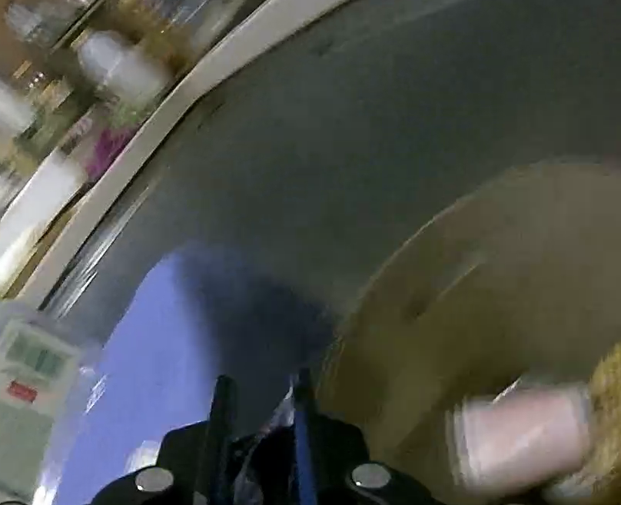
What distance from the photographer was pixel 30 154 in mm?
1125

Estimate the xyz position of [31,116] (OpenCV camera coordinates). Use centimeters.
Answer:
(-79.3, -40.5, 114.7)

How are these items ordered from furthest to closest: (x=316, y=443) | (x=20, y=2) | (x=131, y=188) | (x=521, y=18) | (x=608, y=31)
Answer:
(x=20, y=2), (x=131, y=188), (x=521, y=18), (x=608, y=31), (x=316, y=443)

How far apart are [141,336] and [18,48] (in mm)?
1196

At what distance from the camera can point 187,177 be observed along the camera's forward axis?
2.615ft

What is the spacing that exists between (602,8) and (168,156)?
0.701 meters

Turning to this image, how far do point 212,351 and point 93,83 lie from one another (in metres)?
0.985

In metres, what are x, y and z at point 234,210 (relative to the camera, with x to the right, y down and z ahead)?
(-0.123, -0.069, 0.760)

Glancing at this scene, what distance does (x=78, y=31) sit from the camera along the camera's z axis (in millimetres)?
989

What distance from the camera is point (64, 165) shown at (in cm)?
113.1

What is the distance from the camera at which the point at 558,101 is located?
0.299 metres

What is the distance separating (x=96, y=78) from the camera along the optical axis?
1013 millimetres

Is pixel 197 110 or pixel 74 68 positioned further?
pixel 74 68

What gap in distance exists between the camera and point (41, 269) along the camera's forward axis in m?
0.700

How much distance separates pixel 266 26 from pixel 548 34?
0.305 m

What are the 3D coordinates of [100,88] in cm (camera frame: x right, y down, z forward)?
(-50.5, -40.8, 102.2)

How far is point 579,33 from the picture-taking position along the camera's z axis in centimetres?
25.3

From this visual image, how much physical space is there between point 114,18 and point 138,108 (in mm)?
309

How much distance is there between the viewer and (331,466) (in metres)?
0.082

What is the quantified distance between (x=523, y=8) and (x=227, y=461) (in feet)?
1.069

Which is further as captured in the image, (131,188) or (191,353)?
(131,188)

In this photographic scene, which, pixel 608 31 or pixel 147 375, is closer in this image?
pixel 608 31

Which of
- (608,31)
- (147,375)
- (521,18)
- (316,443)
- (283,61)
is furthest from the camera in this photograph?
(283,61)
